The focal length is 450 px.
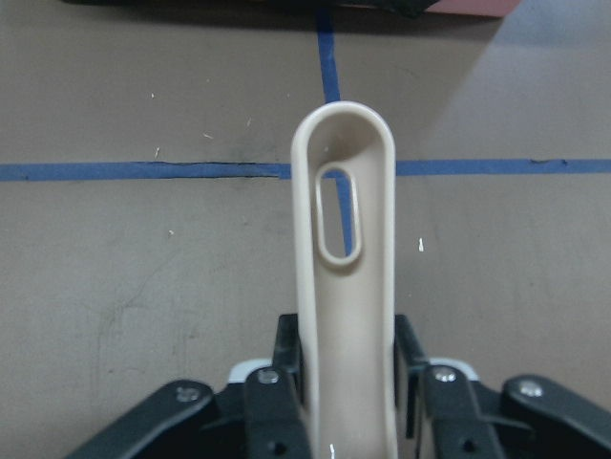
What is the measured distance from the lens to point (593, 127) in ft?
0.972

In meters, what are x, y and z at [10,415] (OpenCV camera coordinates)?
(-0.135, 0.083, 0.197)

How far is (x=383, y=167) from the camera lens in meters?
0.138

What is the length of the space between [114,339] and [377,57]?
0.746ft

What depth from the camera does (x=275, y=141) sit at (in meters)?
0.260

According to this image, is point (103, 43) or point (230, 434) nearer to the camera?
point (230, 434)

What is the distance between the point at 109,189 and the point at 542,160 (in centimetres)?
25.9

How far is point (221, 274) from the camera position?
0.231 m

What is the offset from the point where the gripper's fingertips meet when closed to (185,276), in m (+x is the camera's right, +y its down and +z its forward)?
(-0.076, -0.014, 0.069)

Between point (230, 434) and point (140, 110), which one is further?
point (140, 110)

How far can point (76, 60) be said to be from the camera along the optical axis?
0.851 ft

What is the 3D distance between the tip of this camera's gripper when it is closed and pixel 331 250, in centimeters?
8.8

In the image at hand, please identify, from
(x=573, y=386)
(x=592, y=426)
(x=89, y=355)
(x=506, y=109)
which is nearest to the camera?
(x=592, y=426)

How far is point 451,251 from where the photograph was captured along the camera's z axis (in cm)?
25.3

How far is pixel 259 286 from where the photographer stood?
23.1cm

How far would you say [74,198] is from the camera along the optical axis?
0.765 ft

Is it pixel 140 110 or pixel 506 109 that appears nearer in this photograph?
pixel 140 110

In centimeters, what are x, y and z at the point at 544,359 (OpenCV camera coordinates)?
(12.5, 7.0, 24.0)

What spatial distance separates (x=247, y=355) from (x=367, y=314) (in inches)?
3.62

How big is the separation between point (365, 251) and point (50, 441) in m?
0.166

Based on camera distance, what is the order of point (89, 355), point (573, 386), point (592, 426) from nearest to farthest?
1. point (592, 426)
2. point (89, 355)
3. point (573, 386)

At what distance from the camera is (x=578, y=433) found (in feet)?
0.288

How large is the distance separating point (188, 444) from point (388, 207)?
8.4cm

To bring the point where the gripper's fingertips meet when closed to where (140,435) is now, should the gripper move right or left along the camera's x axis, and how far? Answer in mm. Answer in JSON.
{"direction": "left", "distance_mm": 46}

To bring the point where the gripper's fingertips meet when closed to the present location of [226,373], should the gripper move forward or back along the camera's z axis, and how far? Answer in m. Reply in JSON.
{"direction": "forward", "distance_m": 0.056}

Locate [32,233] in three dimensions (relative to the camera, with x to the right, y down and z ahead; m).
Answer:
(-0.141, 0.003, 0.224)

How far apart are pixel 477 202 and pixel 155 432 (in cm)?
22.6
